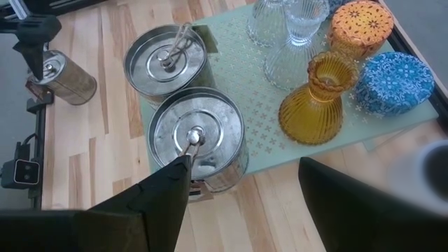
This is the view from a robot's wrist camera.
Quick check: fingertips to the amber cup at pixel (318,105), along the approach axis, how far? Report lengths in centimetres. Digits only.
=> 10.3
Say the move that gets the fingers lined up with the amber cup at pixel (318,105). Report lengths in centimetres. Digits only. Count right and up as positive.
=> 7.5, 0.2
